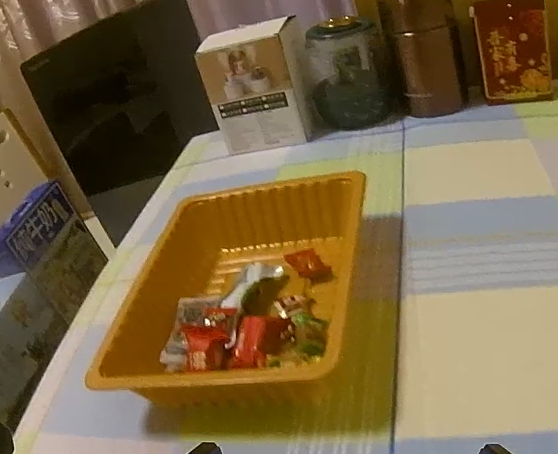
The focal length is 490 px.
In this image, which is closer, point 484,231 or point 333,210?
point 484,231

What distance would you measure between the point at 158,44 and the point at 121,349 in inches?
30.12

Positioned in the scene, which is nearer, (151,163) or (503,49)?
(503,49)

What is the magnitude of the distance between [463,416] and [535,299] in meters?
0.132

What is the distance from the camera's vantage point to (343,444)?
1.068 ft

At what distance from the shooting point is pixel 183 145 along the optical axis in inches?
41.48

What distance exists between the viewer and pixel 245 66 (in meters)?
0.713

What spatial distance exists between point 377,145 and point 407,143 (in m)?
0.043

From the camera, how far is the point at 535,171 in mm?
533

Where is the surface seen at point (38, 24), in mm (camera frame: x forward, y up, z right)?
(1717, 845, -965)

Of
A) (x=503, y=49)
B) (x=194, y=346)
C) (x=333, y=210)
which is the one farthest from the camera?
(x=503, y=49)

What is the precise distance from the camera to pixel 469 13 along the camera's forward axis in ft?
2.337

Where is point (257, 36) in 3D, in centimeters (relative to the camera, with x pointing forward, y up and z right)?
(69.3, 28.0, -3.8)

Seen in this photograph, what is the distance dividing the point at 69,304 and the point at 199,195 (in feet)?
2.019

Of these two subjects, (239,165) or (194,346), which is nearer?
(194,346)

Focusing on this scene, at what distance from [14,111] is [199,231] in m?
1.883

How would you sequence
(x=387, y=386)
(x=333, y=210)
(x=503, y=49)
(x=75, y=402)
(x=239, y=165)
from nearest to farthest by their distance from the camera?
(x=387, y=386) < (x=75, y=402) < (x=333, y=210) < (x=503, y=49) < (x=239, y=165)

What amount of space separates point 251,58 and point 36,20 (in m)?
1.494

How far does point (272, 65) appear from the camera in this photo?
2.313ft

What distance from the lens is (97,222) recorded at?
1214mm

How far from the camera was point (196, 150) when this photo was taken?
88.3cm

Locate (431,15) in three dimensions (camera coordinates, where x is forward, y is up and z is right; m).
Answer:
(0.651, 0.313, 0.203)

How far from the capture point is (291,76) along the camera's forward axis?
0.710 metres
